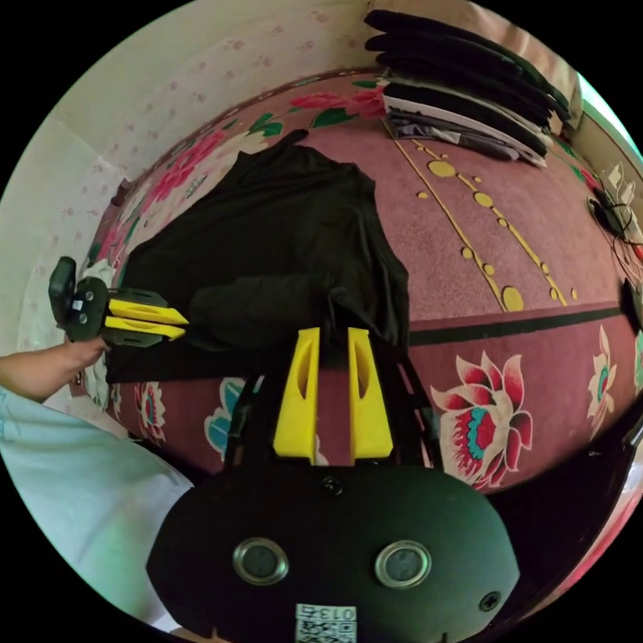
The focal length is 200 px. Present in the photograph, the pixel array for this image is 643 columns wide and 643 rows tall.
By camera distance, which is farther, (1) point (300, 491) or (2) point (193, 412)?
(2) point (193, 412)

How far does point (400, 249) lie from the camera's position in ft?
0.69

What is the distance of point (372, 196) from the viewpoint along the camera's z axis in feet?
0.77

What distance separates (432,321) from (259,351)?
19.2cm

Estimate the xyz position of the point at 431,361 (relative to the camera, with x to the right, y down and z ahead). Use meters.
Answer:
(0.107, 0.037, 0.172)

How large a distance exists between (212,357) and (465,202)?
404 mm

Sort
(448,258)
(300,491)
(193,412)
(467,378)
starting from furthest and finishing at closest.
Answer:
(193,412), (448,258), (467,378), (300,491)

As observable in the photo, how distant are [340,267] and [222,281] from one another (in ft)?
0.57

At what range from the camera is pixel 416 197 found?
22.5cm

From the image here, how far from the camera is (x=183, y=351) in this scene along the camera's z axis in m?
0.27

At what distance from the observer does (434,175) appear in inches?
8.99

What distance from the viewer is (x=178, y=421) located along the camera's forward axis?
0.810ft

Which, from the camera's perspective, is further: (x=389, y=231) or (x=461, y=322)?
(x=389, y=231)

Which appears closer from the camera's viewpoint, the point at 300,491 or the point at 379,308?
the point at 300,491

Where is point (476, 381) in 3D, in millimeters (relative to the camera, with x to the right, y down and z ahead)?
(151, 57, 153)

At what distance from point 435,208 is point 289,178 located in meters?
0.24

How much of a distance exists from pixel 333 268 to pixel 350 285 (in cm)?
3.0

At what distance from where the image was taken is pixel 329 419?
0.19 m

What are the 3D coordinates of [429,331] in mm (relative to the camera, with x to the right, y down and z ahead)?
(107, 9, 180)

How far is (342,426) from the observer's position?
18.3 cm

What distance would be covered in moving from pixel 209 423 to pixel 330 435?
0.562ft

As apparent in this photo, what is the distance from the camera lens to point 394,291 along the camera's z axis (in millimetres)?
194

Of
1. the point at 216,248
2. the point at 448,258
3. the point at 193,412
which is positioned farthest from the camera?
the point at 216,248
